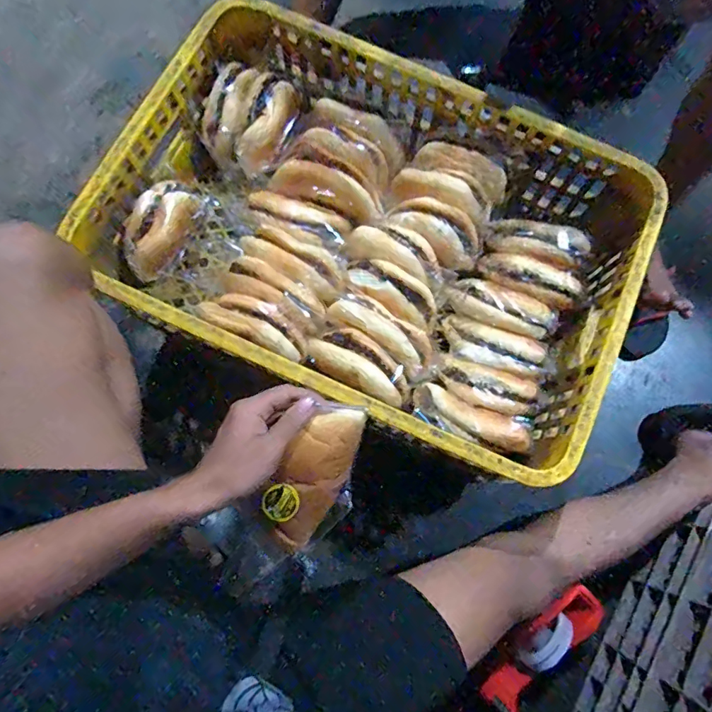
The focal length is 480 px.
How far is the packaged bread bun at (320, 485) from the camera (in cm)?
41.2
